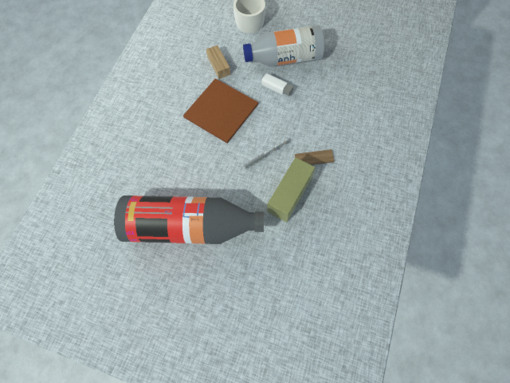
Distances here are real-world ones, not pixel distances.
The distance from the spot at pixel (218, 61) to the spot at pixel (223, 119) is 11 cm.
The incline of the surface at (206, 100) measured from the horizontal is 0°.
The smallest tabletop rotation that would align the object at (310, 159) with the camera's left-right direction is 7°.
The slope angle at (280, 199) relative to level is 0°.
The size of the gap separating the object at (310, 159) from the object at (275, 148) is 2 cm.
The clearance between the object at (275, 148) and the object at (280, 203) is 4 cm.
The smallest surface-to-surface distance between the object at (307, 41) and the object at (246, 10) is 4 cm.
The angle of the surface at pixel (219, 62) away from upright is 89°.
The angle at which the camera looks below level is 68°.
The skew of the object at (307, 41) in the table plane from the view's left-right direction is 9°.
